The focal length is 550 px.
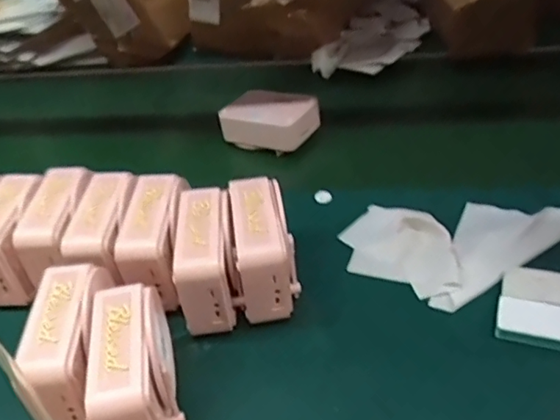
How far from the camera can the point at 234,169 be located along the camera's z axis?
34.00 inches

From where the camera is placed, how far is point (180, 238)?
51.4 cm

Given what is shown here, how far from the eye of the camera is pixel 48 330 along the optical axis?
446mm

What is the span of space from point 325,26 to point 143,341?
28.43 inches

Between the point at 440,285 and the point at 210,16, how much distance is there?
702mm

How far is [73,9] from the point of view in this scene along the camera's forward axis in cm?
102.5

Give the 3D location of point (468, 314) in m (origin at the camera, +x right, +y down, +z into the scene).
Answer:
(0.180, 0.100, 0.524)

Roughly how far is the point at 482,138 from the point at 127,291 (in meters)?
0.672

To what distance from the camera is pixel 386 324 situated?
522 millimetres

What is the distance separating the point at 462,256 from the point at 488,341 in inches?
4.14

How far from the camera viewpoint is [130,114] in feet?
3.957

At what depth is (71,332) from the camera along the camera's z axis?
0.447m

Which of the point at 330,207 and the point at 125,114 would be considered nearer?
the point at 330,207

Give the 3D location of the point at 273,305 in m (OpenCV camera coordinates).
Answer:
(-0.007, 0.090, 0.521)

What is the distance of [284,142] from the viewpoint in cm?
76.0

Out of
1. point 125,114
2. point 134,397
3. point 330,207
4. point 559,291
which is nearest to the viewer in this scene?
point 134,397

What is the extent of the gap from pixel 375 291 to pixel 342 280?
0.124 feet

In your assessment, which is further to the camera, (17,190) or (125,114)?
(125,114)

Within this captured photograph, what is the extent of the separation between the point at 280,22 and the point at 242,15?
0.226 feet

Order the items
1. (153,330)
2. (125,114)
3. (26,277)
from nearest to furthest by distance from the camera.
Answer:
(153,330), (26,277), (125,114)

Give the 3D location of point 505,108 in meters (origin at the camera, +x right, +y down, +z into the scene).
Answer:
(0.338, -0.153, 0.823)

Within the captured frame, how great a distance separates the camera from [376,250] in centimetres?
59.7
